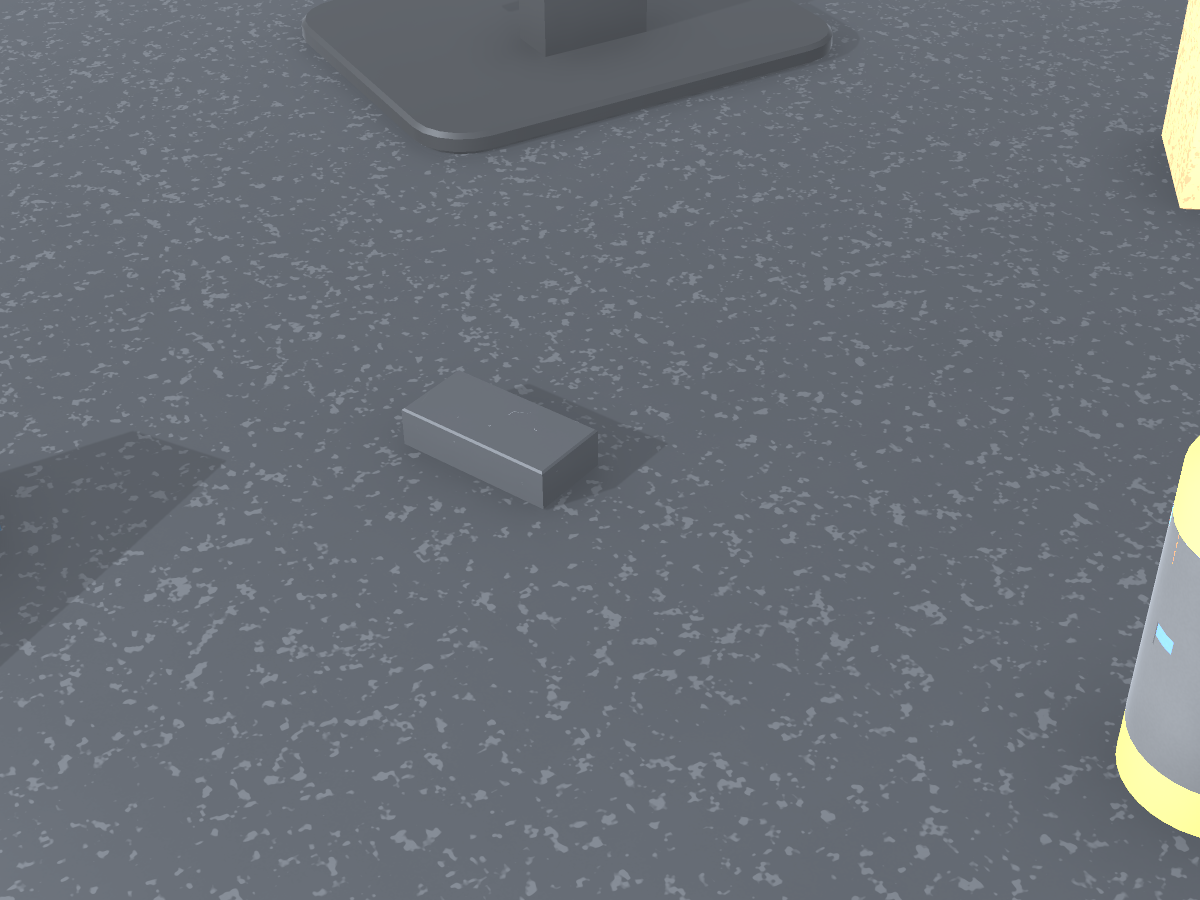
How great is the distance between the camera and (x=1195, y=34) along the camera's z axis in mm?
721

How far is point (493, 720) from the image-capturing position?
19.55 inches

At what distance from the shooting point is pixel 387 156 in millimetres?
769

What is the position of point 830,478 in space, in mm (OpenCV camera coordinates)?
(76, 9, 584)

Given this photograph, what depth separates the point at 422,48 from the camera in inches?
32.85

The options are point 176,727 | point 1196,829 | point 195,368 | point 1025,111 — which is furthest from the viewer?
point 1025,111

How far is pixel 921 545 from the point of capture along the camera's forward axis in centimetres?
55.6

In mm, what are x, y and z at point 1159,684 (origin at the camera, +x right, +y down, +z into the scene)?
(141, 59, 448)

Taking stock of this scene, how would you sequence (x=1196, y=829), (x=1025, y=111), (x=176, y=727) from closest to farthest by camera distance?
(x=1196, y=829) → (x=176, y=727) → (x=1025, y=111)

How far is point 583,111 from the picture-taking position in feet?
2.575

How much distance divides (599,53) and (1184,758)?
484 mm

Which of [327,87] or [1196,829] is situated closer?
[1196,829]

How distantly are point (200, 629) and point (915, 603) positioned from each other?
8.41 inches

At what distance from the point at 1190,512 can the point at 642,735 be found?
160 mm

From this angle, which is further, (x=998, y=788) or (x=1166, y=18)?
(x=1166, y=18)

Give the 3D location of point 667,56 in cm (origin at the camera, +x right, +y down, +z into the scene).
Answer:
(3.1, -18.3, 82.5)

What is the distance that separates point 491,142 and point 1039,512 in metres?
0.314

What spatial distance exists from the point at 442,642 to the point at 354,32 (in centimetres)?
42.2

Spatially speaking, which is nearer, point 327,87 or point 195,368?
point 195,368

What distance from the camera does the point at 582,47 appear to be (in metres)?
0.834

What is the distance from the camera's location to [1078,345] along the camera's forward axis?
0.646 meters

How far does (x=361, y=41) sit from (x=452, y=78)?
62 millimetres

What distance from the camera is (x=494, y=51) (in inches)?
32.72
